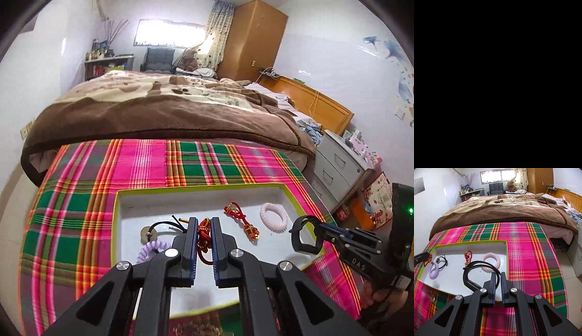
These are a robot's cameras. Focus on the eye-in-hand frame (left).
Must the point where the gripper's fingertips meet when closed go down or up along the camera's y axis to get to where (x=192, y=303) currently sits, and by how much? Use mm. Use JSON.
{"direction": "down", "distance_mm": 97}

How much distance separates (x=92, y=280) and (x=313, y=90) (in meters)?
1.942

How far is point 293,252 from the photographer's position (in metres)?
0.205

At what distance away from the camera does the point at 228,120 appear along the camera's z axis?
2.339 feet

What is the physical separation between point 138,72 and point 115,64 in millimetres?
893

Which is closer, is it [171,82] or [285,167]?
[285,167]

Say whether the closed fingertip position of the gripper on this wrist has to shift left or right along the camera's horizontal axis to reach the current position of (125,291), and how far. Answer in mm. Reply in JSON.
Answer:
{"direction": "left", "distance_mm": 32}

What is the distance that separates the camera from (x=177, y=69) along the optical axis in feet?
6.510

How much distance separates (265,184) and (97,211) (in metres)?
0.273

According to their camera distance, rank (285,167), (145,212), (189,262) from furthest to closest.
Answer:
(285,167) > (145,212) > (189,262)

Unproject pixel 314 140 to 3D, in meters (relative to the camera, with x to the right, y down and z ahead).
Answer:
(0.816, -0.301, 0.952)

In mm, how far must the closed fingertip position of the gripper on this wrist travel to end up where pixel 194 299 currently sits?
95

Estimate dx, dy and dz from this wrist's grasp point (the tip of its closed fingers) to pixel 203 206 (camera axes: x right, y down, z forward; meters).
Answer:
(-0.002, 0.002, 0.104)

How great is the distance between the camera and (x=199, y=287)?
0.149 metres

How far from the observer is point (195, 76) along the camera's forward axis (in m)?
2.077

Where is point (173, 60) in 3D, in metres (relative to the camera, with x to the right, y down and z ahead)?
(-0.525, -1.992, 2.025)

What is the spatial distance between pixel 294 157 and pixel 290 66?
1.592 metres

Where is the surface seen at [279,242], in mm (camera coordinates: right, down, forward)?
(116, 95, 216)

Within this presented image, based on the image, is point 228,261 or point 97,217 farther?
point 97,217

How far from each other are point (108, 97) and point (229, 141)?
62.1cm

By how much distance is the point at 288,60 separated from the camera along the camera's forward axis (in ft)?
4.798

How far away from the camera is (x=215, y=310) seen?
0.132m

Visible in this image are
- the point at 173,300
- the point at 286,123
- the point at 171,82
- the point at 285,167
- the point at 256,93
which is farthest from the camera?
the point at 256,93

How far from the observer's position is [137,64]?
193.3cm

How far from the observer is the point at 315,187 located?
37.04 inches

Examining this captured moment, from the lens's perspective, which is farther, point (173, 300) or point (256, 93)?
point (256, 93)

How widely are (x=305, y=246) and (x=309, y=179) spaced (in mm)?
1050
